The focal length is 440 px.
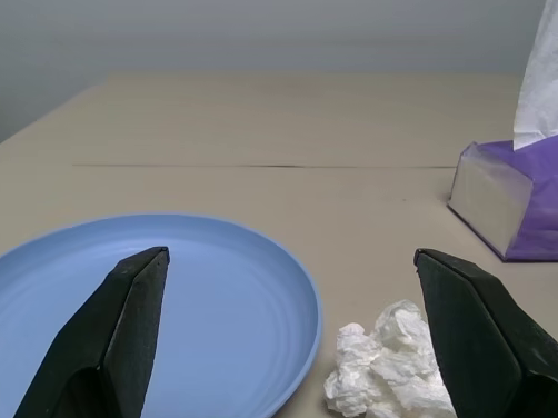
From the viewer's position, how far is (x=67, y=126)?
594 mm

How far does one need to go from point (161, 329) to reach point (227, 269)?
0.060 meters

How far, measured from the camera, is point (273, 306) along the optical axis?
0.796 feet

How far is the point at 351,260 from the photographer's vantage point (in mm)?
309

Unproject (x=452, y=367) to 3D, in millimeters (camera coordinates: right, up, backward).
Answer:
(39, -35, -98)

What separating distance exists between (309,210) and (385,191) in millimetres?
87

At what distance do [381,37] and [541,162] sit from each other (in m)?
1.073

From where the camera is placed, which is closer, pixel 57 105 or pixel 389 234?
pixel 389 234

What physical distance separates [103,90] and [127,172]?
0.463 metres

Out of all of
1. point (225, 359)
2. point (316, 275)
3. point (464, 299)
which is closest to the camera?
point (464, 299)

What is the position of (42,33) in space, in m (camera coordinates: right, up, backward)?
(-0.709, 0.527, -1.260)

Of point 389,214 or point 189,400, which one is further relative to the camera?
point 389,214

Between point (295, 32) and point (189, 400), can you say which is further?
point (295, 32)

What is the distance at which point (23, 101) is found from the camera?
4.476 feet

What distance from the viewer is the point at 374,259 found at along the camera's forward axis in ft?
1.023

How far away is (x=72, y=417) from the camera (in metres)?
0.069

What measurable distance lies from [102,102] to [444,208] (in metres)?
0.588

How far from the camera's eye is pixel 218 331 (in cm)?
23.0

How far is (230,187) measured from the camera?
1.369 feet

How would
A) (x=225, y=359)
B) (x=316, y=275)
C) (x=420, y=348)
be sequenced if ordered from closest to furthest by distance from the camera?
(x=420, y=348)
(x=225, y=359)
(x=316, y=275)

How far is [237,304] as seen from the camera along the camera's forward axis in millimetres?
248

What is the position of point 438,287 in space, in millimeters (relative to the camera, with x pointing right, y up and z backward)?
(39, -19, -109)

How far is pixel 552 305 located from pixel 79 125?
1.915 feet
